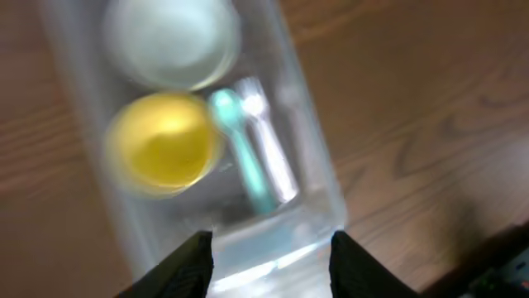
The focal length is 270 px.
I need the approach-axis distance from the fingertips to the container at column 318, row 194.
A) 10.3 centimetres
B) 21.9 centimetres
B)
how far left or right do the fingers have to go to be in line with the container at column 318, row 194
A) 6.8 centimetres to the left
B) 6.8 centimetres to the right
B)
